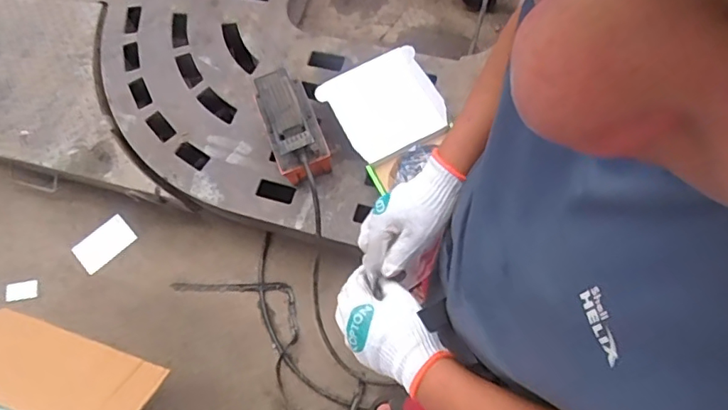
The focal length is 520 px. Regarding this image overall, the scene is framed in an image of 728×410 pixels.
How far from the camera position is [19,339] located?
1.261 metres

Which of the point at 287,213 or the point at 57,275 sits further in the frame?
the point at 57,275

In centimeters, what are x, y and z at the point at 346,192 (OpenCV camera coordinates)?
(-4.7, -3.3, 140.3)

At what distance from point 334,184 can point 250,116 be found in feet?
1.135

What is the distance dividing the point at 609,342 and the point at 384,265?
32.9 centimetres

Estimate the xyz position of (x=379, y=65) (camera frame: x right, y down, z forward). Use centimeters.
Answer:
(4.4, -38.7, 145.2)

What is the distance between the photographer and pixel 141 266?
157.9 cm

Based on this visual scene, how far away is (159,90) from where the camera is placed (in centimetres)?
157.7

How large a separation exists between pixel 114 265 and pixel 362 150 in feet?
2.760

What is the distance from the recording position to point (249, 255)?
5.093 feet

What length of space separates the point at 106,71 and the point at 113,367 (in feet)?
2.926

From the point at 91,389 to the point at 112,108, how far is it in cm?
80.2

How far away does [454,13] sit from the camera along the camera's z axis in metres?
1.820

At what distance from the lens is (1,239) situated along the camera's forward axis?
1604 mm

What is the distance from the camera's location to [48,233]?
1.611 metres

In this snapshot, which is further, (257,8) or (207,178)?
(257,8)

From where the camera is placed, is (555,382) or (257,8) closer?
(555,382)

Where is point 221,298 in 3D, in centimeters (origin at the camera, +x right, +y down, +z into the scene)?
(-41.7, 27.4, 153.5)

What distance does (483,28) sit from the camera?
1.739 m

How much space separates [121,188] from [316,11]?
85.4 centimetres

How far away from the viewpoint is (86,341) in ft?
4.337

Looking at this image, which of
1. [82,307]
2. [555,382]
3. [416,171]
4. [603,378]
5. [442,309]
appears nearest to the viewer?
[603,378]

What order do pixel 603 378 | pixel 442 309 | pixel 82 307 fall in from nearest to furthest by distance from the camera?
pixel 603 378 < pixel 442 309 < pixel 82 307
